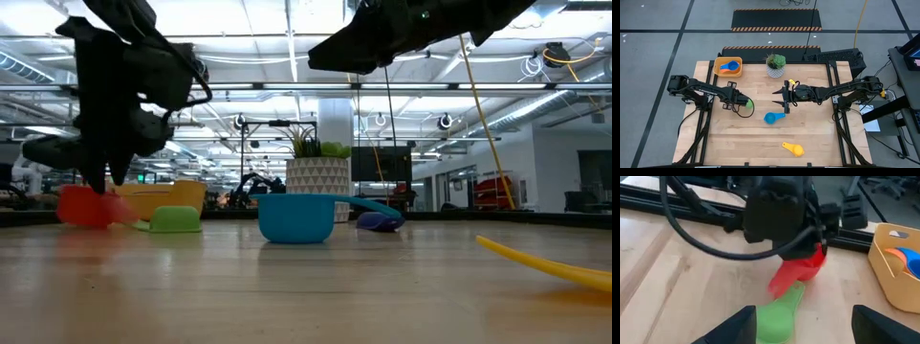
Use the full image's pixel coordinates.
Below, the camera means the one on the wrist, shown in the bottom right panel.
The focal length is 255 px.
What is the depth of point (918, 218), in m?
3.339
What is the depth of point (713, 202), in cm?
57.0
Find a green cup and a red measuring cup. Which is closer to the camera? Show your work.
Green cup: at (776, 322), depth ≈ 33.4 cm
Red measuring cup: at (795, 272), depth ≈ 38.4 cm
Depths: 33.4 < 38.4
Closer to the camera: green cup
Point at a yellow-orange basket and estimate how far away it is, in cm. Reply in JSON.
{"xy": [895, 289], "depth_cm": 43.8}
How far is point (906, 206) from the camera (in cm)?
364.7
